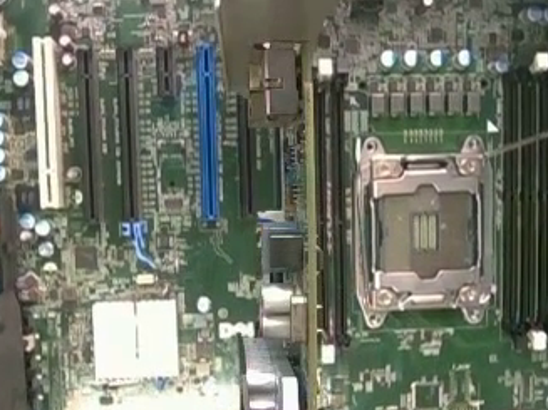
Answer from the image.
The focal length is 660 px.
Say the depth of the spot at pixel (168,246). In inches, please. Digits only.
13.7

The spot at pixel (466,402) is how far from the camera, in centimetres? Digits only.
36.8

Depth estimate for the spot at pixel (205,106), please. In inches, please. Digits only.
13.5

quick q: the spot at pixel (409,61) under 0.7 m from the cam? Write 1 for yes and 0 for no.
1

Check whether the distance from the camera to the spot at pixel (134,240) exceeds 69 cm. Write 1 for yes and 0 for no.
0

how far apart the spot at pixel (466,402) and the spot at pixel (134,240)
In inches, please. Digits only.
8.0

